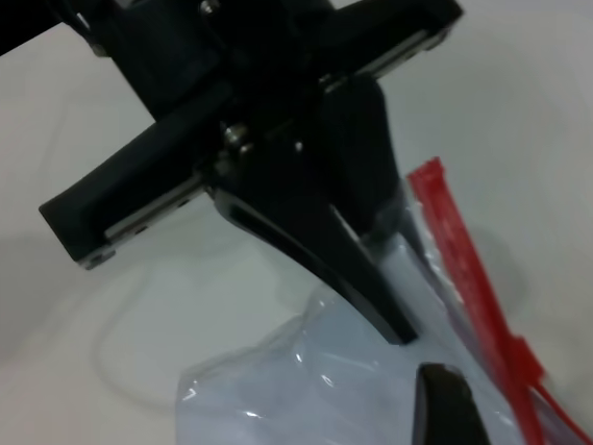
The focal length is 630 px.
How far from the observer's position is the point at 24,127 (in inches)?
21.19

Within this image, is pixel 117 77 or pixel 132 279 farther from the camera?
pixel 117 77

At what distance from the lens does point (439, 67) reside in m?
0.419

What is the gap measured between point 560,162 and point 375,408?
16.8 cm

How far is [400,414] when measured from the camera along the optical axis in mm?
279

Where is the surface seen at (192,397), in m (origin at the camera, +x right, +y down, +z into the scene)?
(-0.053, 0.089, 0.321)

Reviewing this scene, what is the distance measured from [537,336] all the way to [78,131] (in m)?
0.381

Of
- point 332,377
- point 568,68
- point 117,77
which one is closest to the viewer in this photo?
point 332,377

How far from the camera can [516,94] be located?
15.16 inches

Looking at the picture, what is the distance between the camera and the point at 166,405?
0.326 metres

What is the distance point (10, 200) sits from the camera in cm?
48.1

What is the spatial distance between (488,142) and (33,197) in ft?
1.067

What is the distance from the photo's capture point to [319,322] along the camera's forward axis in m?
0.321

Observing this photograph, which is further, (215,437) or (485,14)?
(485,14)

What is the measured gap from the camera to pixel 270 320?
336 millimetres

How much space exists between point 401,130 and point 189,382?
0.644ft

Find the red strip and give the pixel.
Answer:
(539,437)

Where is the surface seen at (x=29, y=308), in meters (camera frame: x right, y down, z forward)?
(-0.168, 0.055, 0.402)
